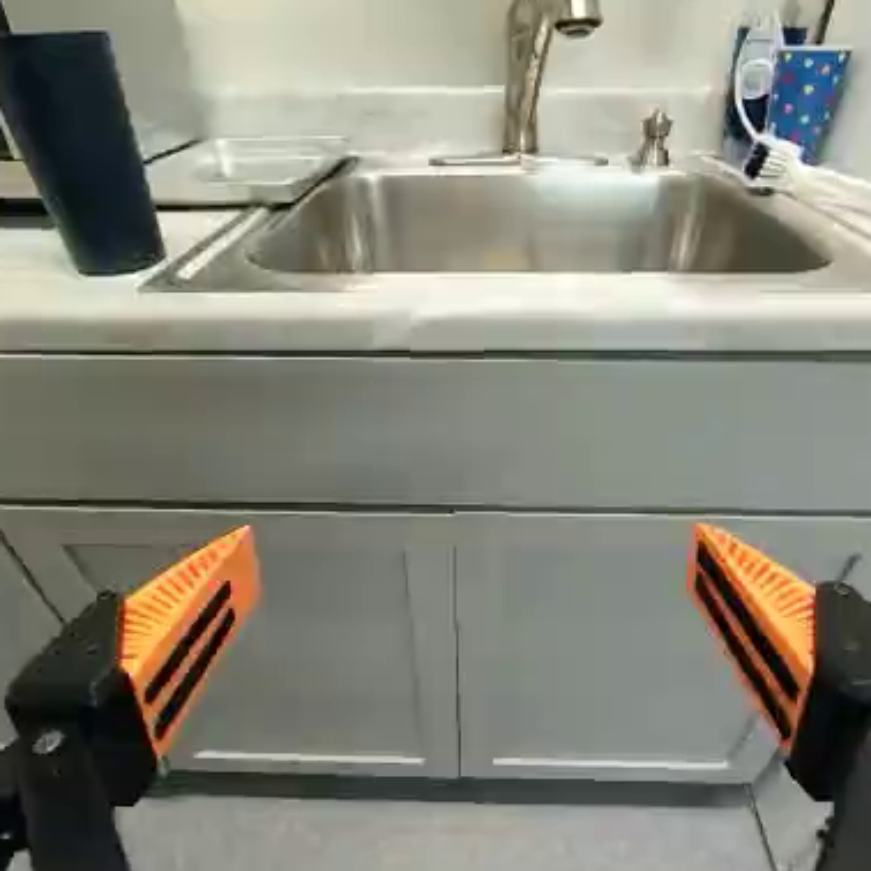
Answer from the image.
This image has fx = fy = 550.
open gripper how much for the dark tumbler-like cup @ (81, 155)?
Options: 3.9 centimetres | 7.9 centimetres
7.9 centimetres
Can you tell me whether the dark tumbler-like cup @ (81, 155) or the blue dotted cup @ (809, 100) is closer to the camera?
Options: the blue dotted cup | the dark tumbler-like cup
the dark tumbler-like cup
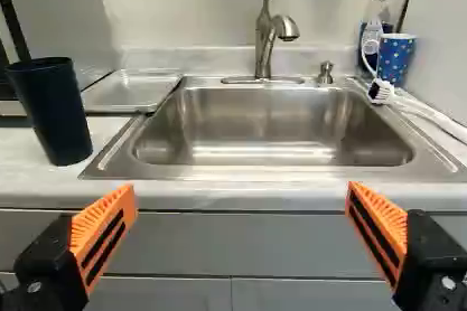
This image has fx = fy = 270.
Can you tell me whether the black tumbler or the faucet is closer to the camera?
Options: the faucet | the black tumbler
the black tumbler
